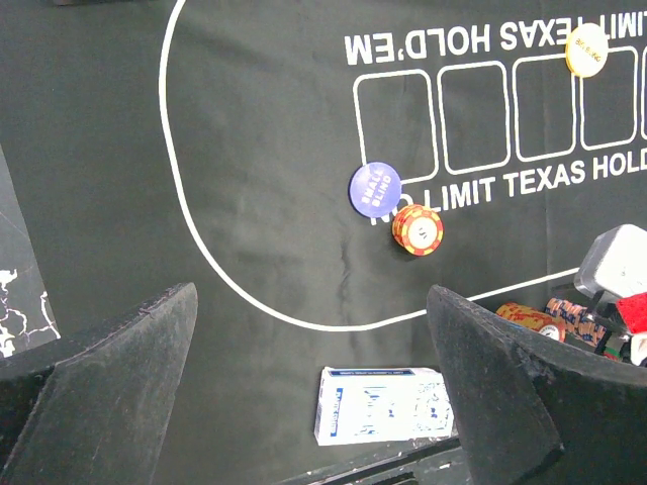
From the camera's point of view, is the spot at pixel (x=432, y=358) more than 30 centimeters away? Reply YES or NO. YES
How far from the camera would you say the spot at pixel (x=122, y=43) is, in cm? Close to 27.7 centimeters.
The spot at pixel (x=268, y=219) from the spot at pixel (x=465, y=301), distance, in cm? Around 22.5 centimeters, point to point.
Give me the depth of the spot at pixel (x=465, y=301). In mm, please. Maybe 121 millimeters.
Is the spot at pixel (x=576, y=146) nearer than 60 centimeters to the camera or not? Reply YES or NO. YES
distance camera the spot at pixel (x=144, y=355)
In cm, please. I'd estimate 10.8 centimeters.
